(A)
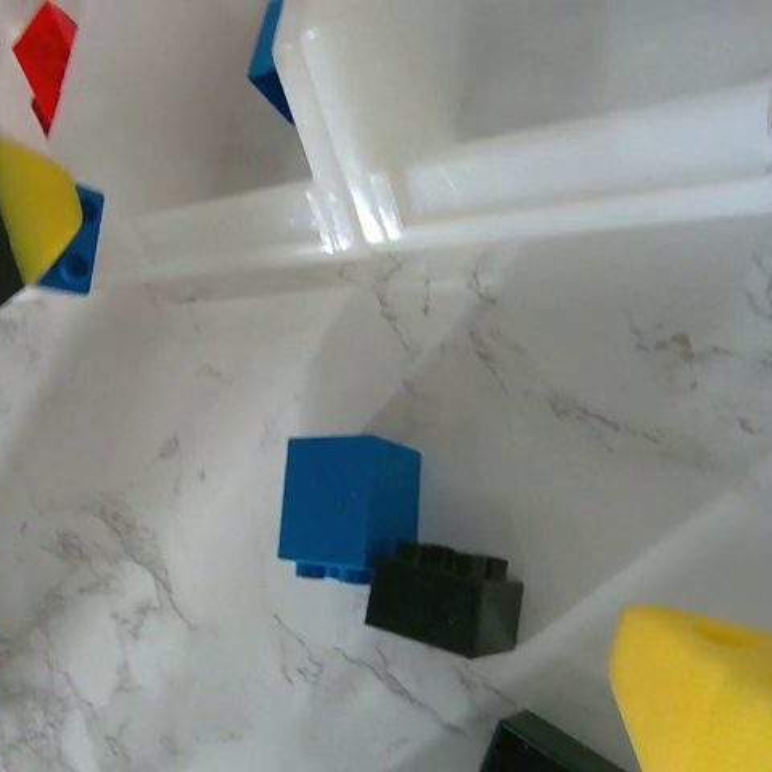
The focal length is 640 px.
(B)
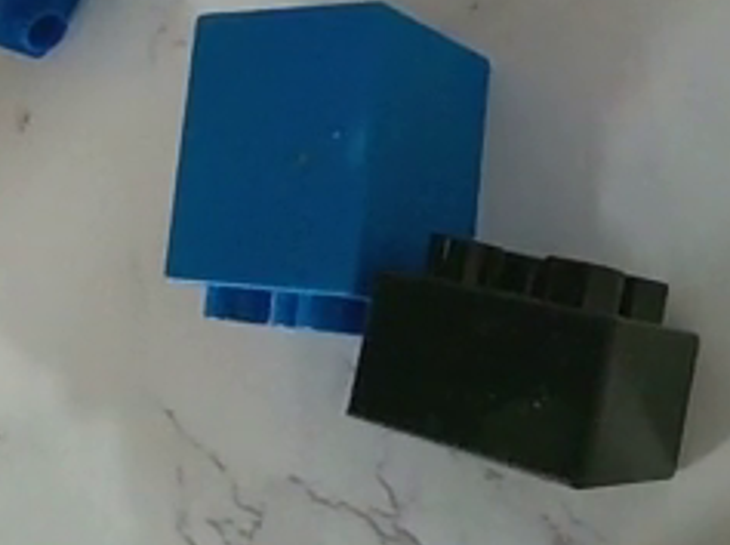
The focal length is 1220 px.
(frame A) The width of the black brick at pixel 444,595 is 2.5 cm.
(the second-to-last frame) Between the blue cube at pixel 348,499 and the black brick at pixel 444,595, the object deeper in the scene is the blue cube.
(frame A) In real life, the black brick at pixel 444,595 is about 4.1 cm long.
